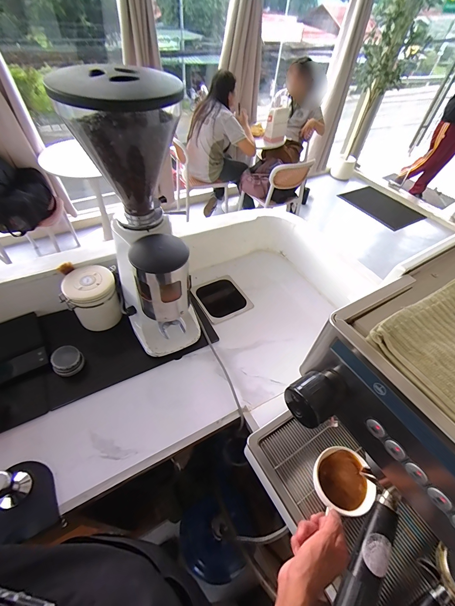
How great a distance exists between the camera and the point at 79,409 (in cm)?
64.2

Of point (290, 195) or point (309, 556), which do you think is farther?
point (290, 195)

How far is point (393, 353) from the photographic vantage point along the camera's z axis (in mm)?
274

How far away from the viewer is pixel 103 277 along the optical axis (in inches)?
28.13

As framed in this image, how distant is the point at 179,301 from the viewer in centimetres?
62.8

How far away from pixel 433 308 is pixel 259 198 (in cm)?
201.0

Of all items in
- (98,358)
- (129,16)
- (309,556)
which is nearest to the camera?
(309,556)

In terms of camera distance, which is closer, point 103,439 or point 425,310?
point 425,310

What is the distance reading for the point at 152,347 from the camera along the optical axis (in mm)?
735

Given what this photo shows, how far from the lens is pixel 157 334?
0.746 metres

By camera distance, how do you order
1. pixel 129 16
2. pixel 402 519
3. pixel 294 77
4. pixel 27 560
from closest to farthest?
pixel 27 560 < pixel 402 519 < pixel 129 16 < pixel 294 77

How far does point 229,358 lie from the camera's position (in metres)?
0.773

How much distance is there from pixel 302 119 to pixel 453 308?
8.639 ft

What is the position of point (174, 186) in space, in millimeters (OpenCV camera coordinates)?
(-471, -1024, 2442)

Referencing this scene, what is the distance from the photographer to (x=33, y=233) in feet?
6.393

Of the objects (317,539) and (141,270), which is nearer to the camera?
(317,539)

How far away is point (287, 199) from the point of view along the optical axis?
2.155 metres

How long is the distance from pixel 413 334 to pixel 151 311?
506 mm

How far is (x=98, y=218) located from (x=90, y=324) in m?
1.724

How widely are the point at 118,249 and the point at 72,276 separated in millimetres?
136

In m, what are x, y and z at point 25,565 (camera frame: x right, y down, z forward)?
(-0.208, 0.270, 0.285)

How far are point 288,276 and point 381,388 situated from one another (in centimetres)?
73.0

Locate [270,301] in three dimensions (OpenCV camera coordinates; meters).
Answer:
(0.143, -0.004, 0.913)
